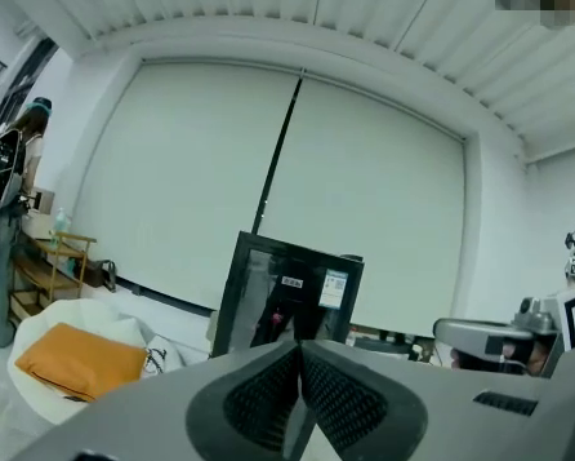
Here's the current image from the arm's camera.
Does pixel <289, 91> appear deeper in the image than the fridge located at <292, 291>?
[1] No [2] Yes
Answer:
2
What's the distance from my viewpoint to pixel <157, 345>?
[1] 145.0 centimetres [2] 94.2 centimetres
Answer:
2
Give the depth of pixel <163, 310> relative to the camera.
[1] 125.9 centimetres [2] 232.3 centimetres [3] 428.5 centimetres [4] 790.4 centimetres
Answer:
1
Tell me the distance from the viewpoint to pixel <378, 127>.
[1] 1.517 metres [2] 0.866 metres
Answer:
1
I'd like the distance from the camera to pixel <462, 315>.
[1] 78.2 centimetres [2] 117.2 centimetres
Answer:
2
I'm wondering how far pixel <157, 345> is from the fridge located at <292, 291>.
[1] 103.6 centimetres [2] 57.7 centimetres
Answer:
1
